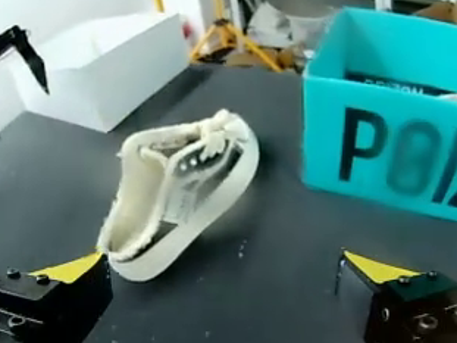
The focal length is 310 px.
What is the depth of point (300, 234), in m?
0.334
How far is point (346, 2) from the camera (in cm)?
207.6
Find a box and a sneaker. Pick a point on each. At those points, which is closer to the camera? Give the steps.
Box: pixel (444, 164), depth ≈ 26.5 cm
Sneaker: pixel (172, 190), depth ≈ 31.6 cm
Depths: 26.5 < 31.6
Closer to the camera: box
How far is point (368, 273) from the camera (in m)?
0.087
